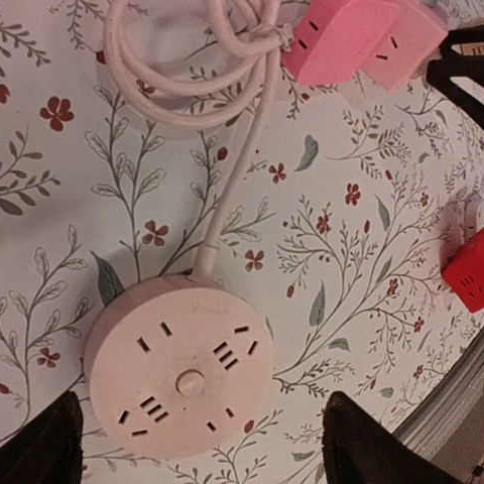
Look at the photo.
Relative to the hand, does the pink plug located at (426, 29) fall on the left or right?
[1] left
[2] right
[2] right
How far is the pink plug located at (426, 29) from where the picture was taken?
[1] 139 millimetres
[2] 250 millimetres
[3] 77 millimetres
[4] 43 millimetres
[1] 139 millimetres
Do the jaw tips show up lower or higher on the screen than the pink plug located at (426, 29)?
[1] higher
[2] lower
[2] lower
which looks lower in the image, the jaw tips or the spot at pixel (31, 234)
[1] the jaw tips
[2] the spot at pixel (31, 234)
[1] the jaw tips
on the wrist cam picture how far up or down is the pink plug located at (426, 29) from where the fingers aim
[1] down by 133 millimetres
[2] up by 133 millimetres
[2] up by 133 millimetres
